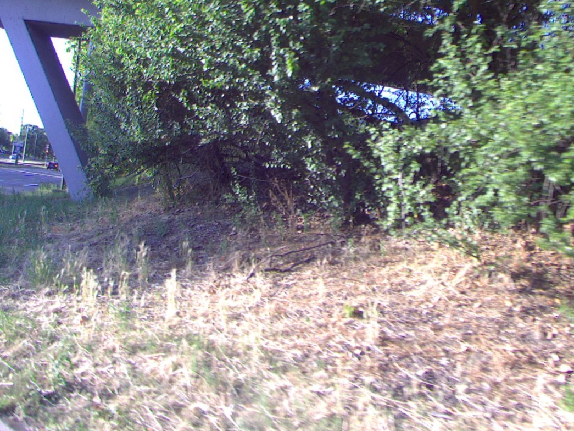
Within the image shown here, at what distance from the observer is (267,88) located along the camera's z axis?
552cm

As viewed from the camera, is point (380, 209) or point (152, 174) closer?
point (380, 209)

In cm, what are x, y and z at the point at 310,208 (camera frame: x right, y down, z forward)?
(32, -9, 743)

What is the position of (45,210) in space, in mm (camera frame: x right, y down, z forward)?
(-4257, -81, 9629)

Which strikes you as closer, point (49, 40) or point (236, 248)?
point (236, 248)

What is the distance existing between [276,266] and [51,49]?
11.0m

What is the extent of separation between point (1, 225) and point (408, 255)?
641 centimetres

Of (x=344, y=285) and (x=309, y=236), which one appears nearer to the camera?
(x=344, y=285)

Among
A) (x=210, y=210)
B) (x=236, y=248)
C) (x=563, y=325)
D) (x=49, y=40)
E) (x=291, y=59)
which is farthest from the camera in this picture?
(x=49, y=40)

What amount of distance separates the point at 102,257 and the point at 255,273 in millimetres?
2368

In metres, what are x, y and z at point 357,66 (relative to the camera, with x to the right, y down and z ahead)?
(0.66, -1.35, 5.06)

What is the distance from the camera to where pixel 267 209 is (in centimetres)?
816

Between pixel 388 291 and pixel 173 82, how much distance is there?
126 inches

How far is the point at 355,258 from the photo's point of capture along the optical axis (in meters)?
5.67

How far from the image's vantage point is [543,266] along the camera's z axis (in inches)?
197

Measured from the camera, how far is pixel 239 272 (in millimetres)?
5816

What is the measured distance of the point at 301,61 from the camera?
215 inches

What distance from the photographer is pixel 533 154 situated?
3004 millimetres

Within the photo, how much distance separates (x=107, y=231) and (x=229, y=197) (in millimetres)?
1925

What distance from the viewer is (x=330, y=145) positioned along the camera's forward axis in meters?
6.48

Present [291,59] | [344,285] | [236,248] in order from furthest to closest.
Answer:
[236,248]
[344,285]
[291,59]

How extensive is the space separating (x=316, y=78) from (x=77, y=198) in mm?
8786

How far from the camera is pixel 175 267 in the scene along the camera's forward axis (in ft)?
20.5
